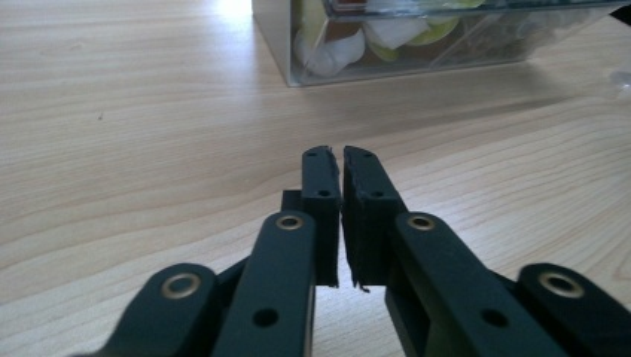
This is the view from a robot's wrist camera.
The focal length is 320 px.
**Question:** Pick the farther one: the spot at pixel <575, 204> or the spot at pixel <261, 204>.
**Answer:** the spot at pixel <575, 204>

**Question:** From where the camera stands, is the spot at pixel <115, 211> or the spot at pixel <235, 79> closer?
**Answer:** the spot at pixel <115, 211>

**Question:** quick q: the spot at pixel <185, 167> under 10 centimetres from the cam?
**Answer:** no

